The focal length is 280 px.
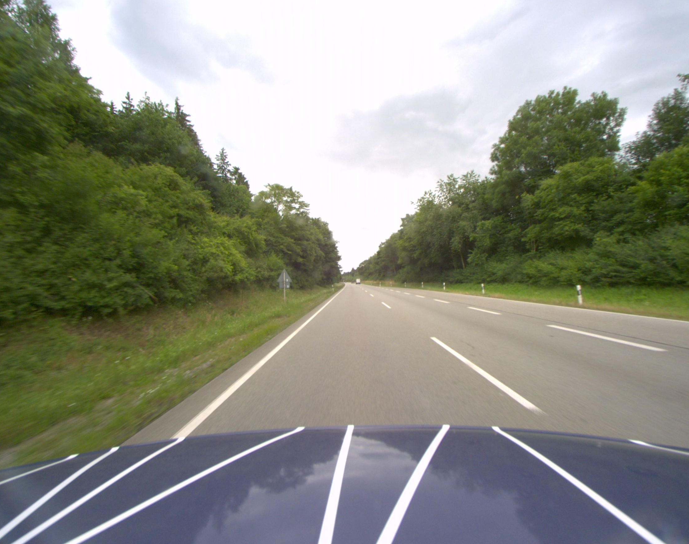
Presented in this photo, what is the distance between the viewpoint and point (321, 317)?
13.1m

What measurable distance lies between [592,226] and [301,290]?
2889cm

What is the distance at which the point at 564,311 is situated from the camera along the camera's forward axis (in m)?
12.5

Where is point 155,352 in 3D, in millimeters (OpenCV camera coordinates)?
(-4742, 2040, 7115)

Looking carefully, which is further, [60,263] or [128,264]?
[128,264]

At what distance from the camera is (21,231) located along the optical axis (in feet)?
21.7

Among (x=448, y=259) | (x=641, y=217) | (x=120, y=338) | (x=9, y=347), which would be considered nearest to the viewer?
(x=9, y=347)

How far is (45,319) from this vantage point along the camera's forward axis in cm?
687

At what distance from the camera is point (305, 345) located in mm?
7459

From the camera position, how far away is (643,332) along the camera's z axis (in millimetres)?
7501

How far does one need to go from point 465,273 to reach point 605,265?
20.9m

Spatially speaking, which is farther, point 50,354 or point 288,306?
point 288,306

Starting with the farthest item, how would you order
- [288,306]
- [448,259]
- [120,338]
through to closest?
[448,259]
[288,306]
[120,338]

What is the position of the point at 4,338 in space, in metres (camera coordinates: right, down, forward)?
(-6.72, 1.32, 5.69)

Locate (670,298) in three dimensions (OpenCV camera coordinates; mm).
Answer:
(15155, 1231, 12691)

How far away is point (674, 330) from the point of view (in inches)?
303

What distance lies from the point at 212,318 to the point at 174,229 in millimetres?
4120

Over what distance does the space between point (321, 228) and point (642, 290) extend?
56.0 m

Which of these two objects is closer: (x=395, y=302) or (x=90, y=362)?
(x=90, y=362)

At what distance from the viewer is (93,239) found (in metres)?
7.60

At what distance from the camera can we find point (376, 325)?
1038 cm

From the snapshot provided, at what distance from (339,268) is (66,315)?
6095cm

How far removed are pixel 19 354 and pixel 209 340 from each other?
12.7ft
